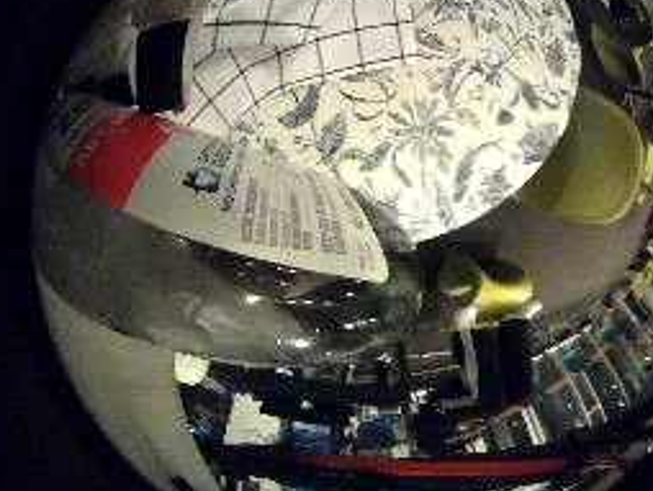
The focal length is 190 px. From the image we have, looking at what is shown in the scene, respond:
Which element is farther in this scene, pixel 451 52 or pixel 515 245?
pixel 515 245

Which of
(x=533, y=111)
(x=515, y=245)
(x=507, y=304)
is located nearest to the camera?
(x=533, y=111)

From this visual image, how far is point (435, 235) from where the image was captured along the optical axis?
0.32 m

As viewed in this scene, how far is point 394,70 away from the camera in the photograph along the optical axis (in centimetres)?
19.5

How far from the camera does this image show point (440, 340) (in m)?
1.95

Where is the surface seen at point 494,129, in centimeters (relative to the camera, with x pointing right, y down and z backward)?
(26.2, -18.7, -19.5)

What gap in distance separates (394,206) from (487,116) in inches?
8.77

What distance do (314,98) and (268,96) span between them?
0.07 metres

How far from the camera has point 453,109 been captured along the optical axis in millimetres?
201

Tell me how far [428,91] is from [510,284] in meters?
1.35

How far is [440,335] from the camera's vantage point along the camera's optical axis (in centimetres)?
187.7

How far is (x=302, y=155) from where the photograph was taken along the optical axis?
0.956 ft

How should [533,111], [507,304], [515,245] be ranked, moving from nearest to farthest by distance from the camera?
[533,111] < [507,304] < [515,245]

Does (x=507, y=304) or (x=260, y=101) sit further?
(x=507, y=304)

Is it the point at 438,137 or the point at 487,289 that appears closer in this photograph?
the point at 438,137

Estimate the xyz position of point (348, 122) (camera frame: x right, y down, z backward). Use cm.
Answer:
(2.3, -18.1, -25.1)

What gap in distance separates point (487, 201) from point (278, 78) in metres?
0.41

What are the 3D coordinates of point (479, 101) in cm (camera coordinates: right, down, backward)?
(22.2, -22.3, -18.0)

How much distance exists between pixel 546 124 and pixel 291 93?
459 millimetres

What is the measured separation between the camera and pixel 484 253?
119.7cm

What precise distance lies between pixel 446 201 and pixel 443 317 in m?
1.89

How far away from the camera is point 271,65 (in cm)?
20.9

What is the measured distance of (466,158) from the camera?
235 millimetres
